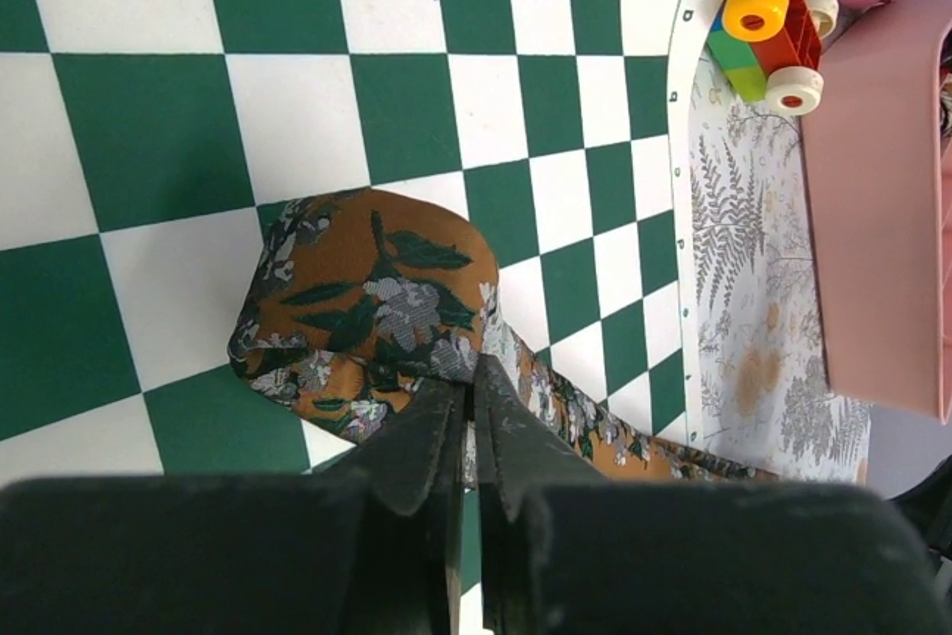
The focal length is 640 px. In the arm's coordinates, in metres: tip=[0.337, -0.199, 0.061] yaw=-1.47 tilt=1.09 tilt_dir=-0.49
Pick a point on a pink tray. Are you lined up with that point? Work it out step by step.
Pink tray: pixel (898, 192)
Where the gripper would land if lowered straight down: (344, 346)
Offset right in the image ≈ 0.402 m
Offset up in the image ≈ 0.072 m
Image right, in the arm's axes = (cos(yaw), sin(yaw)) = (cos(-1.47), sin(-1.47)) = (0.101, -0.995)
Image up, in the arm's axes = (-sin(yaw), cos(yaw)) = (0.995, 0.101)
Move = offset right × image right + offset up × image up = 0.402 × (0.101, -0.995) + 0.072 × (0.995, 0.101) = (0.112, -0.393) m
Target = tip + move = (0.337, -0.199) + (0.112, -0.393) = (0.449, -0.592) m
Distance to move = √(0.112² + (-0.393)²) = 0.409 m
Lined up (within 0.02 m)? 0.409 ≥ 0.02, so no
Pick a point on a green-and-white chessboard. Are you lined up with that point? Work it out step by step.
Green-and-white chessboard: pixel (125, 83)
Where the gripper would land if lowered straight down: (344, 346)
Offset right in the image ≈ -0.058 m
Offset up in the image ≈ 0.064 m
Image right, in the arm's axes = (cos(yaw), sin(yaw)) = (cos(-1.47), sin(-1.47)) = (0.101, -0.995)
Image up, in the arm's axes = (-sin(yaw), cos(yaw)) = (0.995, 0.101)
Move = offset right × image right + offset up × image up = -0.058 × (0.101, -0.995) + 0.064 × (0.995, 0.101) = (0.058, 0.064) m
Target = tip + move = (0.337, -0.199) + (0.058, 0.064) = (0.395, -0.135) m
Distance to move = √(0.058² + 0.064²) = 0.086 m
Lined up (within 0.02 m)? 0.086 ≥ 0.02, so no
